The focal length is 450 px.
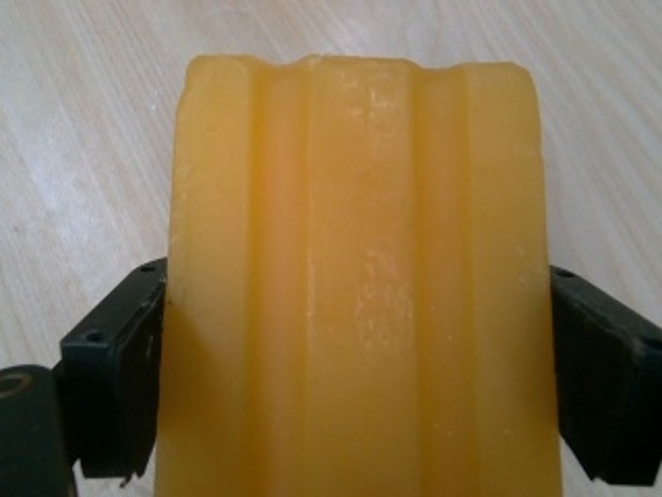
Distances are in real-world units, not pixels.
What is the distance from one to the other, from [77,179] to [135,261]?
35mm

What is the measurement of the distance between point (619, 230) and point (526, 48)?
72 millimetres

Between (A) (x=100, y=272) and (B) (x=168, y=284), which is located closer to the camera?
(B) (x=168, y=284)

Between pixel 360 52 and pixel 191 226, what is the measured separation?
11.0 centimetres

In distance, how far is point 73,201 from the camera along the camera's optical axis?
0.144 meters

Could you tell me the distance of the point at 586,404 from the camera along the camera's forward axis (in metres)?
0.074

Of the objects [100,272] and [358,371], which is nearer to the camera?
[358,371]

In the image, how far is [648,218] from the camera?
16.1cm

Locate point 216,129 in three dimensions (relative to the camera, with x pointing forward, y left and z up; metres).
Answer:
(0.081, 0.021, 0.022)

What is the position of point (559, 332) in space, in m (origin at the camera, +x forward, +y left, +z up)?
(0.080, -0.040, -0.015)

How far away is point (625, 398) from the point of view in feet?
0.218

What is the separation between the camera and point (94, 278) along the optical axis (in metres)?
0.141

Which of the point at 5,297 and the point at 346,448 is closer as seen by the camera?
the point at 346,448

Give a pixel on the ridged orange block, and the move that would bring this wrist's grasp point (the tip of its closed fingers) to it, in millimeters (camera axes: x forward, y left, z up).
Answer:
(360, 280), offset (-34, -3, 1)

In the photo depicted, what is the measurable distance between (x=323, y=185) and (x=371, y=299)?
2.2 centimetres

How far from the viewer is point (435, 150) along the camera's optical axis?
0.084m

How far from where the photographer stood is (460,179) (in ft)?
0.271

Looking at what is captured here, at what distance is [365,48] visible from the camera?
0.526 ft
